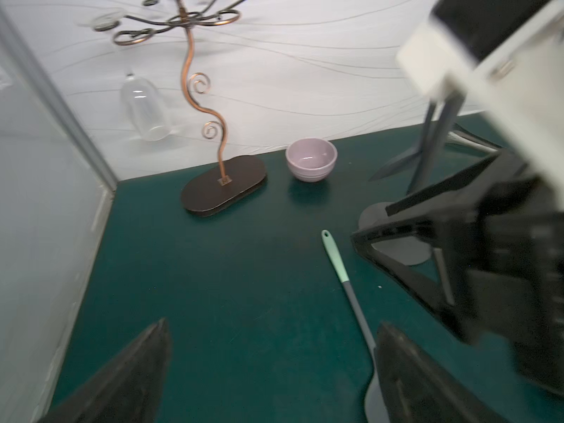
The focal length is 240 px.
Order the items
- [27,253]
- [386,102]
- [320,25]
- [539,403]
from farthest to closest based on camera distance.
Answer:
[386,102] > [320,25] > [27,253] > [539,403]

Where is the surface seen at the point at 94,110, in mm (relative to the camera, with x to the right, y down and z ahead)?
(-389, -196, 468)

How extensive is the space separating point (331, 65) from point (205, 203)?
0.412 metres

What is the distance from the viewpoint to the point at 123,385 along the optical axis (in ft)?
0.222

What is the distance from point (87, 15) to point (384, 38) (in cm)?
57.1

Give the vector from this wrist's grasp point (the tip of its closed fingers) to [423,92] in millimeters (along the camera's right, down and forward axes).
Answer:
(69, -99, 14)

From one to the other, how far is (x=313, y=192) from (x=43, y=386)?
21.44 inches

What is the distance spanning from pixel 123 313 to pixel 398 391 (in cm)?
44.8

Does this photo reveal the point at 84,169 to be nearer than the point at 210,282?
No

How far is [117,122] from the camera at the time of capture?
49.5 centimetres

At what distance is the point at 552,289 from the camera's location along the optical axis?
73 millimetres

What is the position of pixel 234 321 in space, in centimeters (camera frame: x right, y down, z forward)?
(-7.7, 16.2, 37.8)

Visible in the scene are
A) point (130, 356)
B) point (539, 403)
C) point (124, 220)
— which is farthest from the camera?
point (124, 220)

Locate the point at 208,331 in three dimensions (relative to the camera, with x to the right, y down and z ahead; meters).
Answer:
(-0.115, 0.175, 0.371)

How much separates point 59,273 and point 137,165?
0.891 feet

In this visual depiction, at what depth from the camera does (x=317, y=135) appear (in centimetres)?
66.7

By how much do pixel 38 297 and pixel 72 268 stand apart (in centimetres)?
7.8

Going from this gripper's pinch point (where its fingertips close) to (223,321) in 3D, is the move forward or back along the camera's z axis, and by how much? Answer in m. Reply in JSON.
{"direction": "forward", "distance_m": 0.282}

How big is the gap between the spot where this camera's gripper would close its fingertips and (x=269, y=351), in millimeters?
292

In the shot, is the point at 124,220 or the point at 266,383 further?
the point at 124,220

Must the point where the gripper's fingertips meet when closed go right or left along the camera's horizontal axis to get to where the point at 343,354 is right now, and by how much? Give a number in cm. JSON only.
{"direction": "right", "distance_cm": 9.1}

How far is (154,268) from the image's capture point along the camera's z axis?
0.441 m

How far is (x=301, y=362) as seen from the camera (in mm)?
341

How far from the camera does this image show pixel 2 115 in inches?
14.48

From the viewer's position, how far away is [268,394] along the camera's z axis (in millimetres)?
320

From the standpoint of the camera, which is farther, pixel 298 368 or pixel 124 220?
pixel 124 220

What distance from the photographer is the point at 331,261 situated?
43.0 cm
